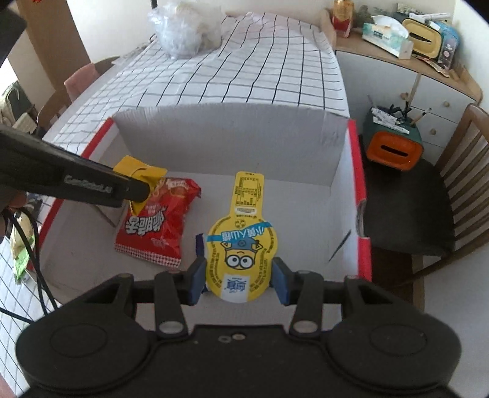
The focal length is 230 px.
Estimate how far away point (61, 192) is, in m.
0.083
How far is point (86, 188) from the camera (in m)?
0.097
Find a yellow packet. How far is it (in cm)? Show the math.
Position in the image: (241, 241)
Edge pixels: (210, 230), (276, 245)
Size in the image = sqrt((276 - 210)^2 + (245 - 230)^2) = 68 px
True size: about 4.8 cm
Distance from the camera = focal length * true size / size in the image = 230 * 4.8 / 68 = 16.2 cm
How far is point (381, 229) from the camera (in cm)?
55.8
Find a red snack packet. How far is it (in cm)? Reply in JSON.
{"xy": [152, 235], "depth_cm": 23.5}
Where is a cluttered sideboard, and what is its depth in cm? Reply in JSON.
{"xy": [372, 72], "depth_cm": 51.2}
